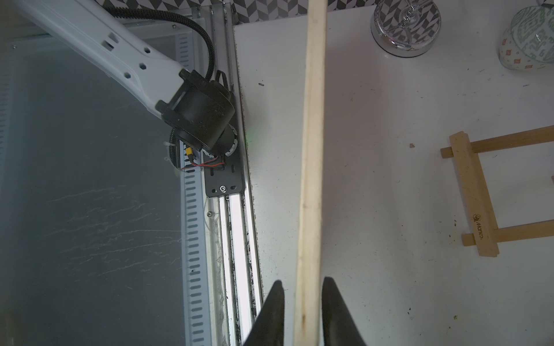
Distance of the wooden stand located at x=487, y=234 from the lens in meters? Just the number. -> 0.302
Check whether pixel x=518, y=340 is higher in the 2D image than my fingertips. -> no
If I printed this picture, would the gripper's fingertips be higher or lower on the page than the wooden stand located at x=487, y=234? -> lower
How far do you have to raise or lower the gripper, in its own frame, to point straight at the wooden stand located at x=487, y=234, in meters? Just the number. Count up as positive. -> -0.120
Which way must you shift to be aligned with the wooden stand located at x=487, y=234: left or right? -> right
